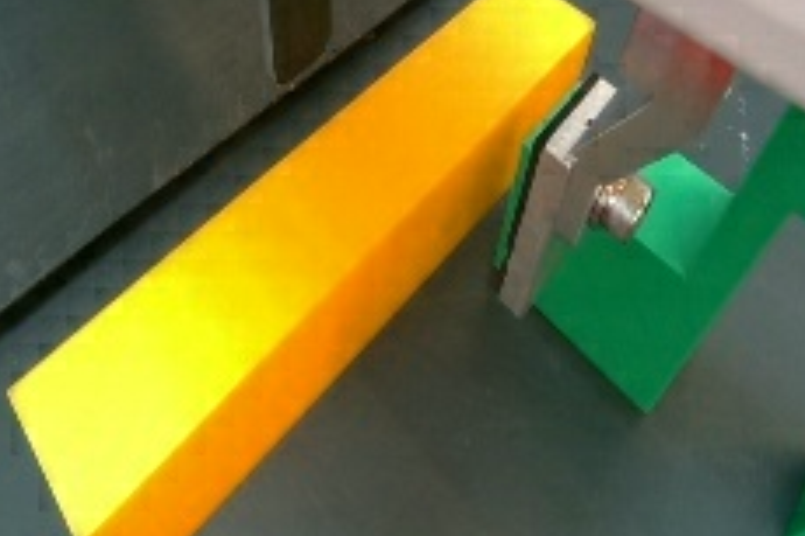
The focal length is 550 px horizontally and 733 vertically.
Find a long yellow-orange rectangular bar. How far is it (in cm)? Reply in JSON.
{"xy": [152, 415], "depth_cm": 12.6}
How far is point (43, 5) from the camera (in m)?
0.17
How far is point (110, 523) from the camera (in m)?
0.12
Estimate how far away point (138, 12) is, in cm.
18.9
